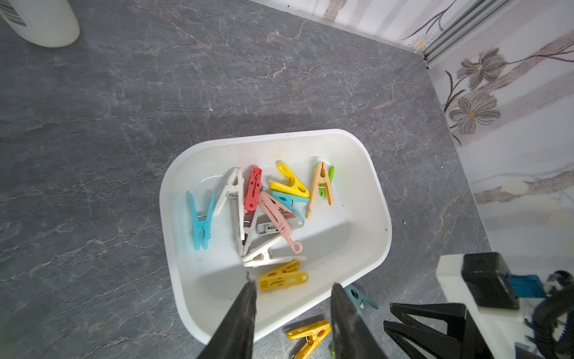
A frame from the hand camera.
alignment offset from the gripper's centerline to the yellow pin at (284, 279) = left by 0.01 m and down by 0.11 m
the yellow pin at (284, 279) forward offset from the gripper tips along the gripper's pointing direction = 0.09 m
